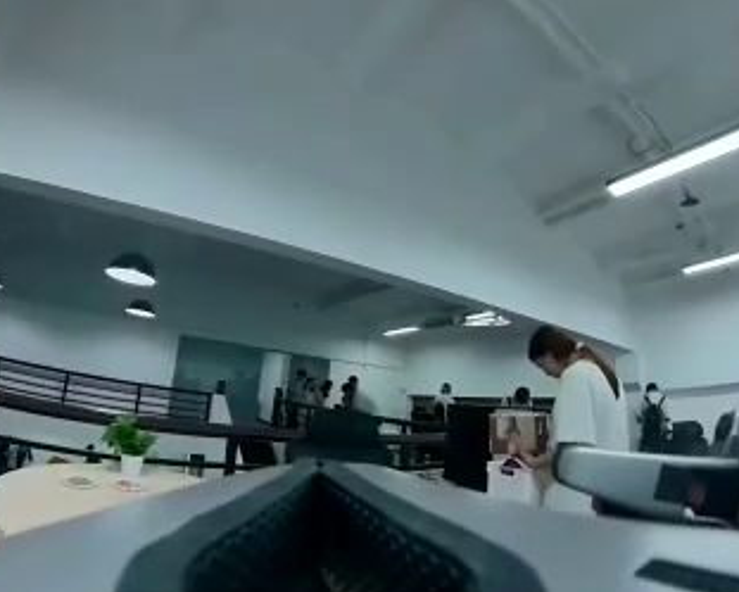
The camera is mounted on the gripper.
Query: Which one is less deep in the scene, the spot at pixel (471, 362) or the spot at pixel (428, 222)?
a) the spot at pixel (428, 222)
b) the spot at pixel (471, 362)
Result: a
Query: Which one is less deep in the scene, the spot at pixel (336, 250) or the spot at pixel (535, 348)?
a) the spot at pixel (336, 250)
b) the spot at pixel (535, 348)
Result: b
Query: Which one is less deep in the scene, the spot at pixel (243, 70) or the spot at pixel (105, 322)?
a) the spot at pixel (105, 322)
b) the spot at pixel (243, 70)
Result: b
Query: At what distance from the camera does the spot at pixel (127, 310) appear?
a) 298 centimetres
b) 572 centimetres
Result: b
